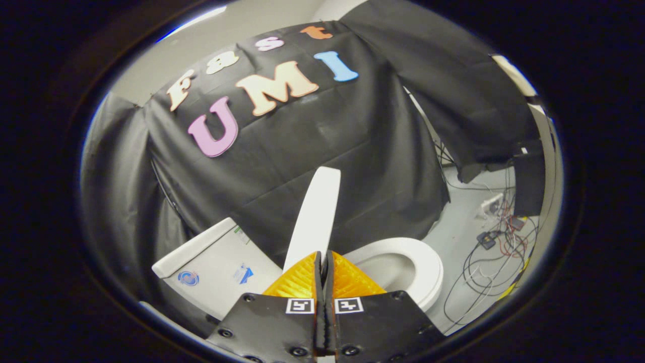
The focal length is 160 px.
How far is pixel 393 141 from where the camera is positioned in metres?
0.743

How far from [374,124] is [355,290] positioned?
78.2 cm

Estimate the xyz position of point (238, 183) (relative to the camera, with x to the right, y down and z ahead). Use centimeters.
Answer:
(-41.7, -2.4, 70.4)

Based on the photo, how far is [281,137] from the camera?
0.676 m

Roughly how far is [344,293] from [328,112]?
756 mm

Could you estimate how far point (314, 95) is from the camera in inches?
25.55

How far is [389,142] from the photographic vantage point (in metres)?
0.741

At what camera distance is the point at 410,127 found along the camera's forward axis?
72.9 centimetres

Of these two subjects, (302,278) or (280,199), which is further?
(280,199)

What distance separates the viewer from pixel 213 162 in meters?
0.677

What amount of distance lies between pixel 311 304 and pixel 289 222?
2.352 ft

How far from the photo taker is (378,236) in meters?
0.795

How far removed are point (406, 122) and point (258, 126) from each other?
0.734 meters

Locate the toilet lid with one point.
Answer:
(316, 216)

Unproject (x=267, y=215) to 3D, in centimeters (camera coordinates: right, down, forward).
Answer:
(-27.5, 14.5, 73.5)

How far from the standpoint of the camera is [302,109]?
2.156 feet

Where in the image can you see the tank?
[213, 261]

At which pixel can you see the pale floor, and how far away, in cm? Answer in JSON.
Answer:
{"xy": [455, 237], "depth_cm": 55.9}

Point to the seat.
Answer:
(403,261)

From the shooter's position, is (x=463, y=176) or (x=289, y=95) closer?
(x=289, y=95)

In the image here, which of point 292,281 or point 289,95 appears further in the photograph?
point 289,95
